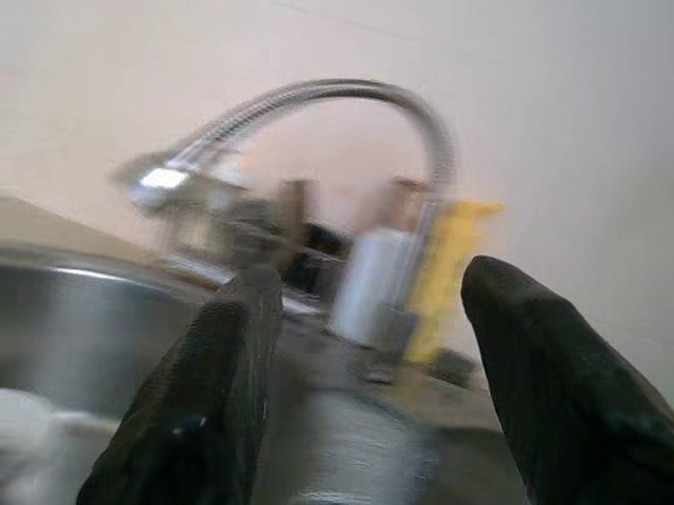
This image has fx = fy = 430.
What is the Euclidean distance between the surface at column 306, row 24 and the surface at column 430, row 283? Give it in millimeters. Around 341mm.
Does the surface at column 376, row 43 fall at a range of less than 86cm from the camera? Yes.
